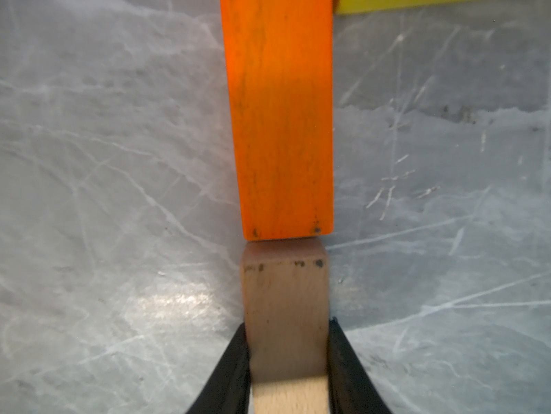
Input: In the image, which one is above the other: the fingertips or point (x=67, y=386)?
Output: In the image, the fingertips are above point (x=67, y=386).
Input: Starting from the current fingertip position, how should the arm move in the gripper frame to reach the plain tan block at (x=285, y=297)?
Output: The fingertips will meet the plain tan block at (x=285, y=297) after a gripper-frame move of 0.2 cm left, 3.0 cm up and 1.0 cm back.
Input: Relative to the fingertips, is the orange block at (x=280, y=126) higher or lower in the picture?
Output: The orange block at (x=280, y=126) is higher in the picture.
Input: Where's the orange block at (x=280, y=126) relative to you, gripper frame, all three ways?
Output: Along the gripper's own axes, the orange block at (x=280, y=126) is offset from the fingertips by 0.3 cm left, 7.6 cm up and 0.6 cm forward.
